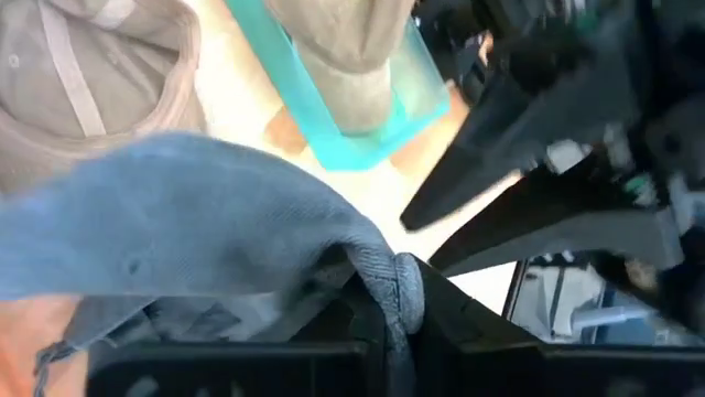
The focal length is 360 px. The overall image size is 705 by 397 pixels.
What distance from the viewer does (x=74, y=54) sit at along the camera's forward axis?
27.4 cm

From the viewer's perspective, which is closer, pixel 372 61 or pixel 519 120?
pixel 519 120

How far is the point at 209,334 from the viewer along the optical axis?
11.60 inches

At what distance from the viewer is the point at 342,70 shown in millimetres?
363

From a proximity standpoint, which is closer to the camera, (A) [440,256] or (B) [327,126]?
(A) [440,256]

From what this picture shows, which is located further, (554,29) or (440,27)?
(440,27)

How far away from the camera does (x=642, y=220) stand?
127mm

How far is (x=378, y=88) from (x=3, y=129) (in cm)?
31.8

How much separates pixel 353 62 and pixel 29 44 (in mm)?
256

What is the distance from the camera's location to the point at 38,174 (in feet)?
0.77

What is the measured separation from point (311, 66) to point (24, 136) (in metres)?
0.23

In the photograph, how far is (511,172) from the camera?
125 mm

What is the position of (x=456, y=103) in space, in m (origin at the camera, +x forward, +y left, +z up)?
(0.565, -0.160, 0.157)

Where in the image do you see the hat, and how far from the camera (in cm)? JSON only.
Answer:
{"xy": [399, 289], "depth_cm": 8.0}

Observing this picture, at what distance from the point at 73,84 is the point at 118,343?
7.85 inches

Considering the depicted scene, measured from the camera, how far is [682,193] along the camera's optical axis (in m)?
0.12

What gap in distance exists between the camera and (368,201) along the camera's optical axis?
43.8 centimetres

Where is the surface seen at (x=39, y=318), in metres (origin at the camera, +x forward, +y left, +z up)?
(0.252, 0.226, -0.083)
